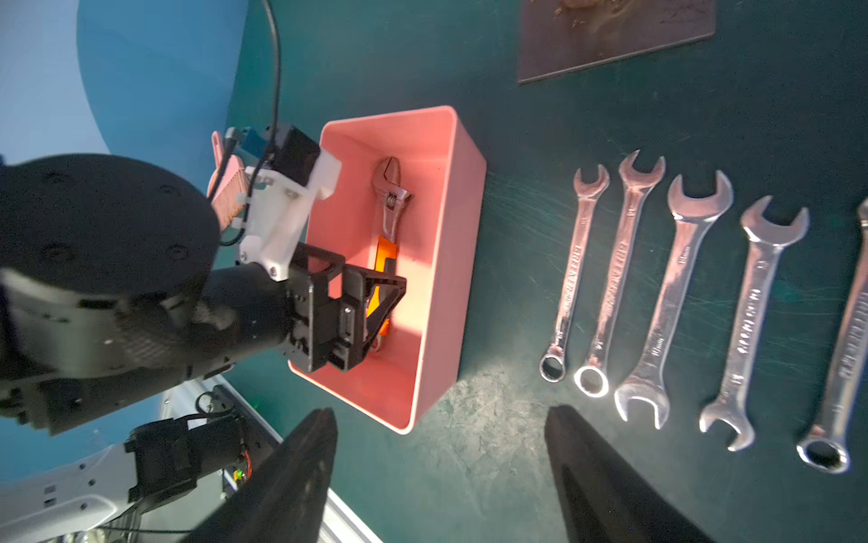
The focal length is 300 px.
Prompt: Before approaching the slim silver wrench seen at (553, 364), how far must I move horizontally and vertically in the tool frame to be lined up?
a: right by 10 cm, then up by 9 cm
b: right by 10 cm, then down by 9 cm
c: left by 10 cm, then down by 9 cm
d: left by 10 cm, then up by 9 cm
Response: b

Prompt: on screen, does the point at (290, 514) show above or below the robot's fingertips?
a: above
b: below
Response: b

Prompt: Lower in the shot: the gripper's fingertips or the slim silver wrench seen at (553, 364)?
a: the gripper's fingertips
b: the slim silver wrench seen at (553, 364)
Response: a

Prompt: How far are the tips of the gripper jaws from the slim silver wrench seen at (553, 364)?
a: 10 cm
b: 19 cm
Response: b

